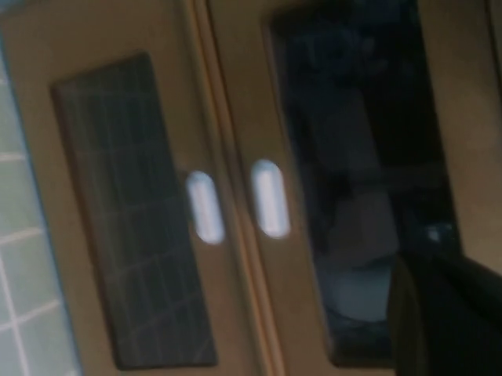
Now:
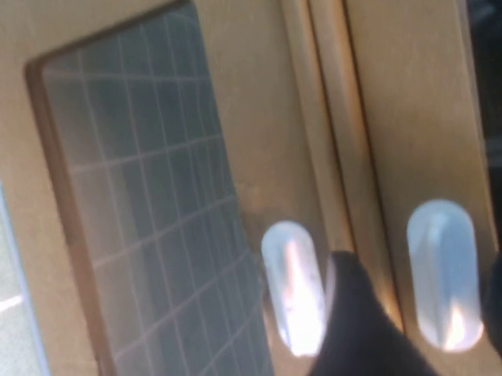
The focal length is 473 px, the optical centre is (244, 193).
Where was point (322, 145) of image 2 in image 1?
[218, 129]
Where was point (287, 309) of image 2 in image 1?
[200, 215]
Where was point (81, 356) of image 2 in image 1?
[80, 259]
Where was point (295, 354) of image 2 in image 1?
[204, 240]
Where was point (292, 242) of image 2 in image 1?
[203, 180]
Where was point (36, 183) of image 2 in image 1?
[56, 152]
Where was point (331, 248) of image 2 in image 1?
[223, 182]
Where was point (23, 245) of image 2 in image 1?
[44, 191]
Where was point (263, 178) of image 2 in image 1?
[189, 147]
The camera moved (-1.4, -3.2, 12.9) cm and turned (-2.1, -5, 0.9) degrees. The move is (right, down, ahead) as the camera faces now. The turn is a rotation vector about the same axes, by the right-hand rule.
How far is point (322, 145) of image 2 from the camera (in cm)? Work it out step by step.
Match in image 1: (218, 129)
Lens distortion: small
Corrected for the turn = (218, 129) rotated by (2.1, 5, -0.9) degrees = (258, 111)
Parallax in x = 258 − 322 = -64 px
Pixels from centre = 258 − 244 = 14 px
Depth = (focal length × move right − pixels from centre × move ahead) / parallax = (473 × (-1.4) − 14 × 12.9) / (-64) = (-662.2 − 180.6) / (-64) = -842.8 / (-64) = 13.2 cm
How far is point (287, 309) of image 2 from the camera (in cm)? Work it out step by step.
Match in image 1: (200, 215)
Lens distortion: small
Corrected for the turn = (200, 215) rotated by (2.1, 5, -0.9) degrees = (242, 198)
Parallax in y = 198 − 309 = -111 px
Pixels from centre = 198 − 193 = 5 px
Depth = (focal length × move down − pixels from centre × move ahead) / parallax = (473 × (-3.2) − 5 × 12.9) / (-111) = (-1513.6 − 64.5) / (-111) = -1578.1 / (-111) = 14.2 cm
